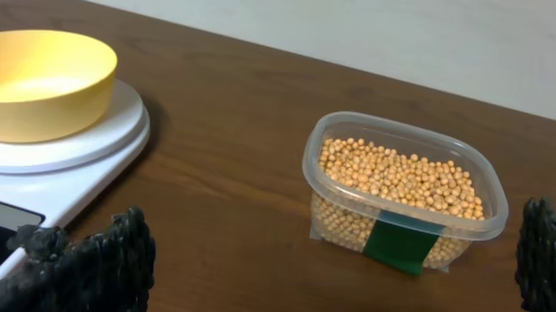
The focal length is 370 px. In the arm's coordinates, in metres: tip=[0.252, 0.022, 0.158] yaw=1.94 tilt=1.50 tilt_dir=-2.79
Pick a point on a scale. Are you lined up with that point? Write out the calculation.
Scale: pixel (34, 180)
Going straight down, the gripper lands: below the picture
Gap right in the picture ≈ -0.196 m
Gap up in the picture ≈ 0.145 m
Picture right, in the arm's axes = (cos(yaw), sin(yaw)) = (cos(1.94), sin(1.94)) = (-0.361, 0.933)
Picture up, in the arm's axes = (-sin(yaw), cos(yaw)) = (-0.933, -0.361)
Move = gap right × picture right + gap up × picture up = -0.196 × (-0.361, 0.933) + 0.145 × (-0.933, -0.361) = (-0.065, -0.235) m
Target = tip + move = (0.252, 0.022) + (-0.065, -0.235) = (0.187, -0.213) m
Length of the move = √((-0.065)² + (-0.235)²) = 0.244 m
Lined up (within 0.02 m)? 0.244 ≥ 0.02, so no
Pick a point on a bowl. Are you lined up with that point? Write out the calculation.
Bowl: pixel (40, 70)
Going straight down, the gripper lands: below the picture
Gap right in the picture ≈ -0.245 m
Gap up in the picture ≈ 0.236 m
Picture right, in the arm's axes = (cos(yaw), sin(yaw)) = (cos(1.94), sin(1.94)) = (-0.361, 0.933)
Picture up, in the arm's axes = (-sin(yaw), cos(yaw)) = (-0.933, -0.361)
Move = gap right × picture right + gap up × picture up = -0.245 × (-0.361, 0.933) + 0.236 × (-0.933, -0.361) = (-0.132, -0.314) m
Target = tip + move = (0.252, 0.022) + (-0.132, -0.314) = (0.120, -0.292) m
Length of the move = √((-0.132)² + (-0.314)²) = 0.341 m
Lined up (within 0.02 m)? 0.341 ≥ 0.02, so no
